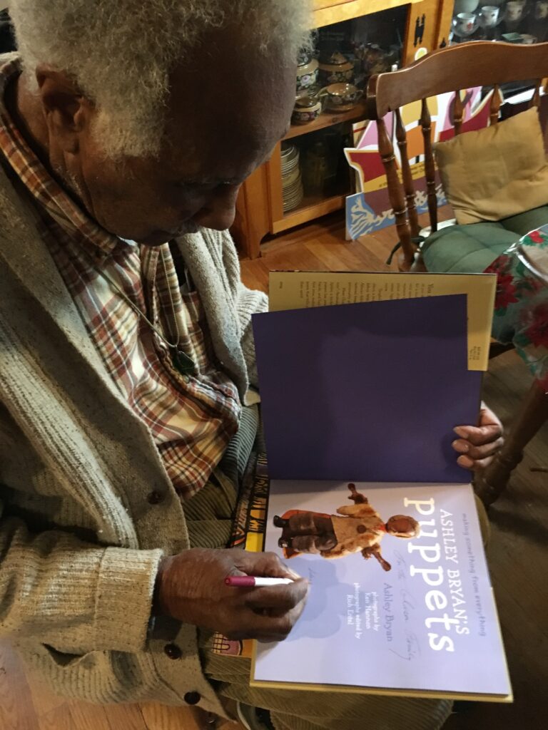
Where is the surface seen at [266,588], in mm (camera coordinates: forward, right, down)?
(657, -9, 257)

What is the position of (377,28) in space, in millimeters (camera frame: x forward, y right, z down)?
(2057, 371, -1210)

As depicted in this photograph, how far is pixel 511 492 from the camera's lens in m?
1.46

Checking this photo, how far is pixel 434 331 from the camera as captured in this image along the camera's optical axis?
2.22 ft

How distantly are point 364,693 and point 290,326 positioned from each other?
0.49 meters

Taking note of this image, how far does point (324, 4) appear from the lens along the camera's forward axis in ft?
5.54

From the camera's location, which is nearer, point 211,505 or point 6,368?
point 6,368

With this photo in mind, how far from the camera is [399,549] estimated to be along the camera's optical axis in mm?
744

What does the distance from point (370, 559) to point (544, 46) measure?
1.38 metres

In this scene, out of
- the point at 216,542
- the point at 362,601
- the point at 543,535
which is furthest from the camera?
the point at 543,535

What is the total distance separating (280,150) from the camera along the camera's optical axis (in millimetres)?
2006

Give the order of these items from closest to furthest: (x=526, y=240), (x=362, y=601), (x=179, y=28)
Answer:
(x=179, y=28) < (x=362, y=601) < (x=526, y=240)

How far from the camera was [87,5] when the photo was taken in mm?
460

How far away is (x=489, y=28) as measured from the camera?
2.20m

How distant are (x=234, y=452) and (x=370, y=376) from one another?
0.30m

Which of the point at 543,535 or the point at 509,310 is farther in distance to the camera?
the point at 543,535

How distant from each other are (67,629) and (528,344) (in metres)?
0.87

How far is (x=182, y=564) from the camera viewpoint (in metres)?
0.70

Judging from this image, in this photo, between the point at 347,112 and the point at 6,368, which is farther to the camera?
the point at 347,112

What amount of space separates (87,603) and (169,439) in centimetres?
24

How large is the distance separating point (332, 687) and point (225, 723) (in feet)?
2.05

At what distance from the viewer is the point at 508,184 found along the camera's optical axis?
1.62 meters

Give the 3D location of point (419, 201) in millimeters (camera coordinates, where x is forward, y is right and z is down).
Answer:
(2275, 580, -651)
